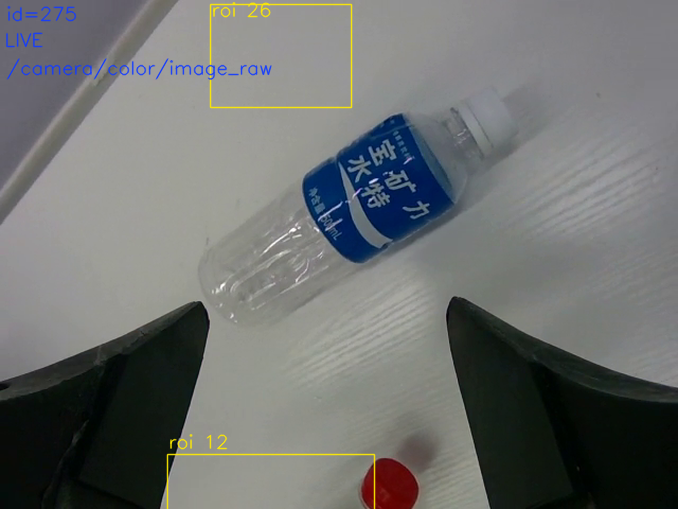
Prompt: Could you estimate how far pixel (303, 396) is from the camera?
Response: 30.7 centimeters

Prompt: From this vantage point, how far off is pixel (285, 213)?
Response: 26.3 centimeters

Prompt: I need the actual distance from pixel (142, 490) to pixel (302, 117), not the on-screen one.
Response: 26.2 centimeters

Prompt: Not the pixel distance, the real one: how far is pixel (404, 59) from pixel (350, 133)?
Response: 5.8 centimeters

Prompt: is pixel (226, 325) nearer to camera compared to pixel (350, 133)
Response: no

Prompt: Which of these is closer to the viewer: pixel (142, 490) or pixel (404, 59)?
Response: pixel (142, 490)

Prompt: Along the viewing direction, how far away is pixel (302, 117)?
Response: 30.7 centimeters

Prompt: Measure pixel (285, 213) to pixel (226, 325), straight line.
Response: 12.6 centimeters

